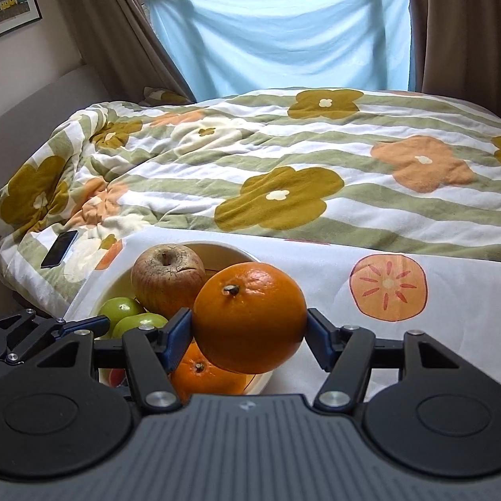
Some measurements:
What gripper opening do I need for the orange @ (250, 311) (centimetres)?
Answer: 5.0 cm
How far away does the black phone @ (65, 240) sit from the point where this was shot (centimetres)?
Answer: 76.9 cm
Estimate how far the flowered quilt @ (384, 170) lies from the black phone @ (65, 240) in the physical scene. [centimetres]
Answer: 90.8 cm
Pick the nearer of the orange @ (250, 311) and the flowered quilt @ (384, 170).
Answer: the orange
